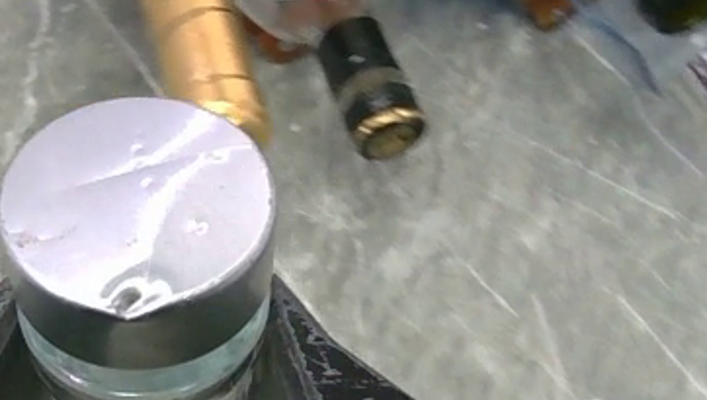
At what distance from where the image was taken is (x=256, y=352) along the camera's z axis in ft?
0.38

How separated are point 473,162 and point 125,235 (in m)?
0.35

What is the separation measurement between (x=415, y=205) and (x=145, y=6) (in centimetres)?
18.5

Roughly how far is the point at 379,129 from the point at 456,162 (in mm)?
116

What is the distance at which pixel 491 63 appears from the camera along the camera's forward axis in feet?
1.54

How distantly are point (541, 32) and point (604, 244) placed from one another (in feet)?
0.45

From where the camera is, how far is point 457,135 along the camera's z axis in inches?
17.18

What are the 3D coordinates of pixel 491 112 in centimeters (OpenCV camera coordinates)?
(6.8, -4.5, 45.0)

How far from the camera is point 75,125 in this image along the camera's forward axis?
102 millimetres

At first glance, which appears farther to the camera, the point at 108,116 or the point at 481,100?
the point at 481,100

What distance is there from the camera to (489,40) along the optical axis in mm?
480

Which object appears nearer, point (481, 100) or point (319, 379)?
point (319, 379)

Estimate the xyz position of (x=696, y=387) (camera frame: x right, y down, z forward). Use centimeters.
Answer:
(14.2, 7.9, 38.9)

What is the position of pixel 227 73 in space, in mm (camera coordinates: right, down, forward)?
(-37, -37, 243)

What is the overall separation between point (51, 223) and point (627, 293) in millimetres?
352

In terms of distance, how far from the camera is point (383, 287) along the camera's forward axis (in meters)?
0.38

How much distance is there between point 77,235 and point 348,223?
0.30m

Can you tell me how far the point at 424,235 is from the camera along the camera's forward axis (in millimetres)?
398

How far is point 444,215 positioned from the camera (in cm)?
40.7

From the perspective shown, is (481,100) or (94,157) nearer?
(94,157)

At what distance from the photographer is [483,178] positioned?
1.391 feet
